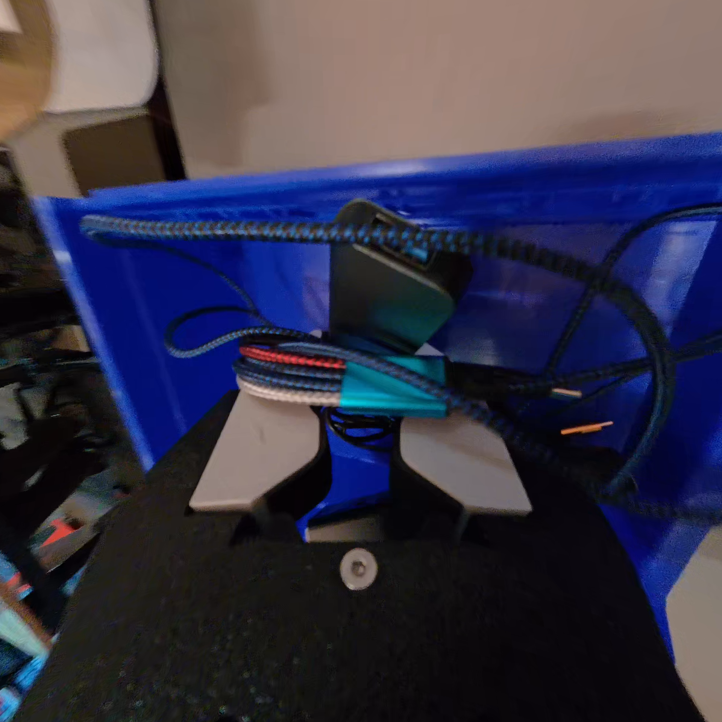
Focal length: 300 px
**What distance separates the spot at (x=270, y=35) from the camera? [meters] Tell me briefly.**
Roughly 0.163 metres from the viewpoint.

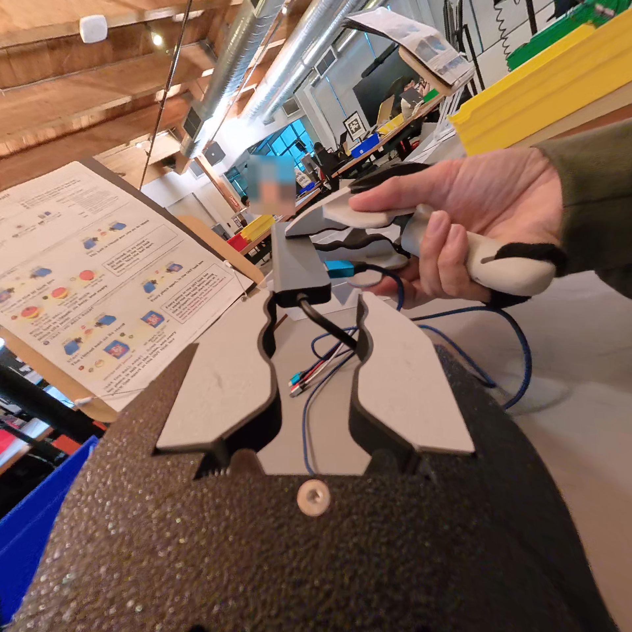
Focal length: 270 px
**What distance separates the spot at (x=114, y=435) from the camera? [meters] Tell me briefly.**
Roughly 0.063 metres from the viewpoint.

